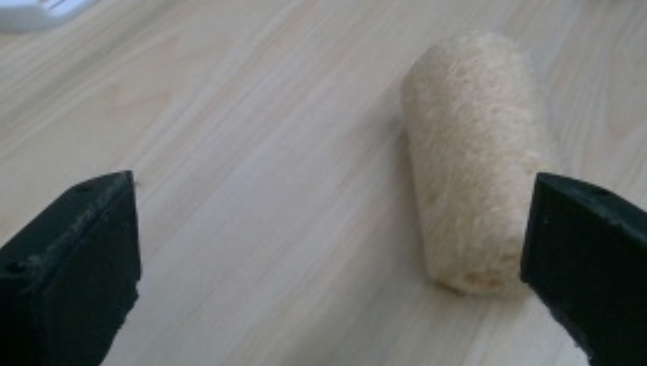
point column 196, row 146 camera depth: 20.0 centimetres
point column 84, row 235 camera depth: 7.2 centimetres
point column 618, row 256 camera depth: 7.7 centimetres
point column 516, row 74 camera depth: 16.6 centimetres
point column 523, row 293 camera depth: 17.4 centimetres
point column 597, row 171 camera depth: 21.2 centimetres
